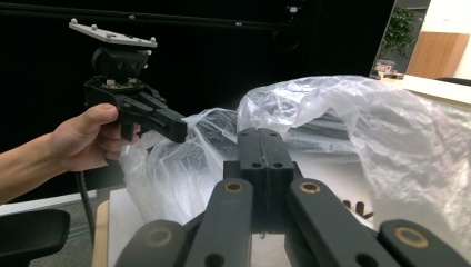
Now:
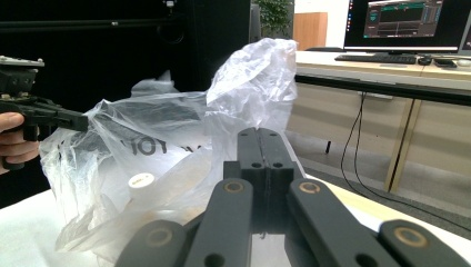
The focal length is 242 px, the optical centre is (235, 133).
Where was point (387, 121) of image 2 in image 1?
out of view
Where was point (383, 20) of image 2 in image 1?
out of view
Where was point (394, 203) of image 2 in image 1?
out of view
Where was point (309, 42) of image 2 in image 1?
[432, 68]
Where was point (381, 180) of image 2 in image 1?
out of view
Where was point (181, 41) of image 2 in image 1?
[294, 49]
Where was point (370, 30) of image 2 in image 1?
out of view
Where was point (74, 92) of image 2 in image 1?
[188, 83]
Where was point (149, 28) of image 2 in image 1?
[266, 32]
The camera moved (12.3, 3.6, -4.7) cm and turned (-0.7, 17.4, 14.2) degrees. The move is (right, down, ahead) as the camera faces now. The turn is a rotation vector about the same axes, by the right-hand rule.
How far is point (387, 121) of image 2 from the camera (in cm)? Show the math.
Same point in image 1: out of view, so can't triangulate
Depth by eye ≈ 136.5 cm
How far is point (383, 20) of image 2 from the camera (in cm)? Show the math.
Same point in image 1: out of view, so can't triangulate
Depth by eye ≈ 156.8 cm
